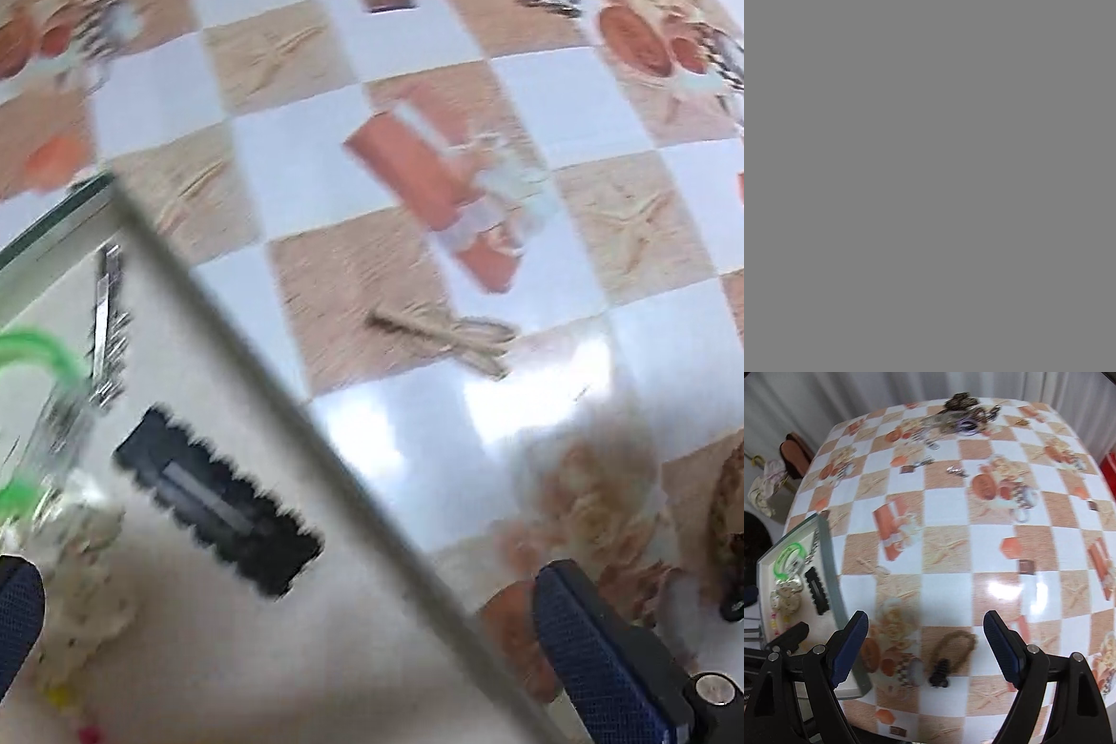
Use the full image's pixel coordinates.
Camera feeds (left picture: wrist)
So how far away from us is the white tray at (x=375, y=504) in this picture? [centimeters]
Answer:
19.5 cm
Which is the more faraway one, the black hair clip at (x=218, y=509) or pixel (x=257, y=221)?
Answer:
pixel (x=257, y=221)
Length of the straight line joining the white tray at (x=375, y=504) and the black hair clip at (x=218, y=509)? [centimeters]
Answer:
5.6 cm
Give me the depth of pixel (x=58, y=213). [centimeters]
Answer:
19.2 cm
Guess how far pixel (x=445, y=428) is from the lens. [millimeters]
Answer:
216 mm
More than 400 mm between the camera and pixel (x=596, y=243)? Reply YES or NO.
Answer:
NO
